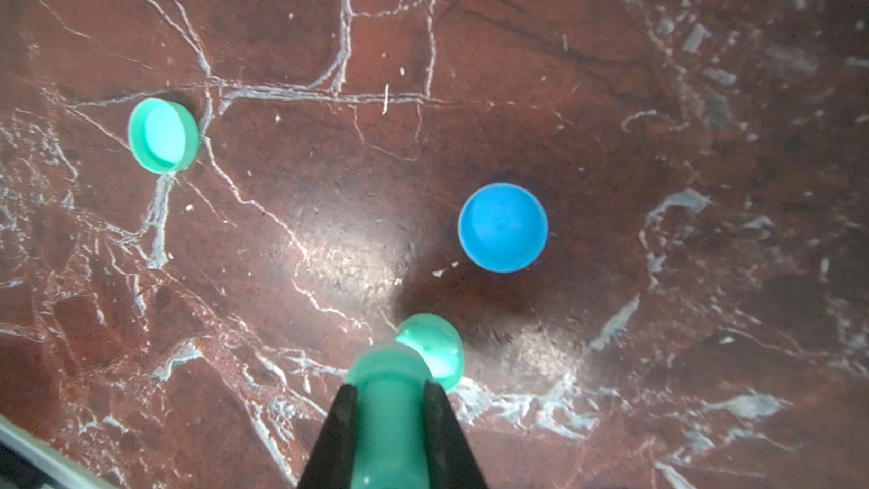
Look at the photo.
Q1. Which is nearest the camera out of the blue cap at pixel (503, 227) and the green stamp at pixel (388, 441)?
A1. The green stamp

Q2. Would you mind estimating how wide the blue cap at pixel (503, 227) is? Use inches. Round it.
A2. 1 in

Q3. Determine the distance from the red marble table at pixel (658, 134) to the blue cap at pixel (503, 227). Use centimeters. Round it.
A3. 5 cm

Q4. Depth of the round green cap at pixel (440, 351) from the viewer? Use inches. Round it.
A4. 5 in

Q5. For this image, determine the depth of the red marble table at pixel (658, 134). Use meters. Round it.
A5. 0.11 m

